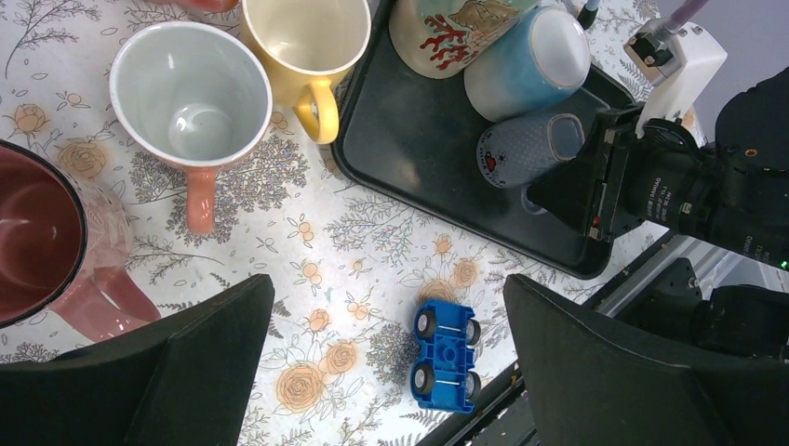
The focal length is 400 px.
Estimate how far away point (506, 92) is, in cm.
36.4
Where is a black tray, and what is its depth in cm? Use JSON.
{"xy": [412, 125], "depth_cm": 38.8}
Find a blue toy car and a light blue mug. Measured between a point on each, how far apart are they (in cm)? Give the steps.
Blue toy car: pixel (445, 381), depth ≈ 35.2 cm
Light blue mug: pixel (527, 73), depth ≈ 34.0 cm
Difference across the image ≈ 27.6 cm
Depth difference = 35.2 - 34.0 = 1.2 cm
Straight-line distance = √(difference across the image² + depth difference²) = √(27.6² + 1.2²) = 27.6 cm
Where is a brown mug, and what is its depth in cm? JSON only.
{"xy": [64, 220], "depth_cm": 27.4}
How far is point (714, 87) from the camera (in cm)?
57.4
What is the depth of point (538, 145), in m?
0.353
